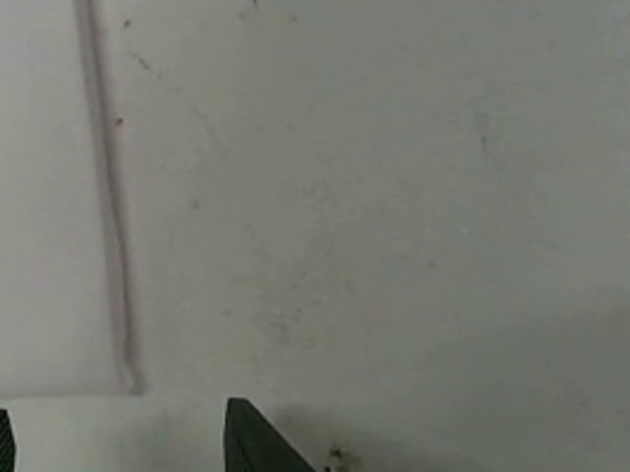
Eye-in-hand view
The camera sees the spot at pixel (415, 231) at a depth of fifteen centimetres.
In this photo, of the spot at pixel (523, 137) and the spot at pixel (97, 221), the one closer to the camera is the spot at pixel (523, 137).
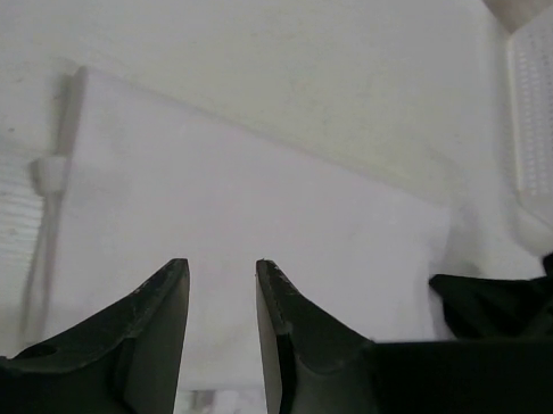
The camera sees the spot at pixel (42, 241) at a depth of nineteen centimetres.
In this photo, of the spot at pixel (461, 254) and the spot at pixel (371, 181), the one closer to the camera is the spot at pixel (371, 181).
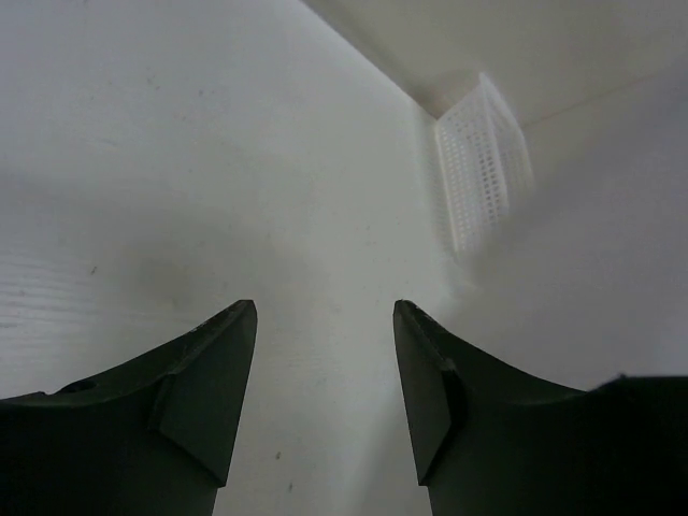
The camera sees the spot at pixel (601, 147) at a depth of seventy-six centimetres.
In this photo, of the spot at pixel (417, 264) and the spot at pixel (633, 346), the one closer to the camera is the spot at pixel (417, 264).
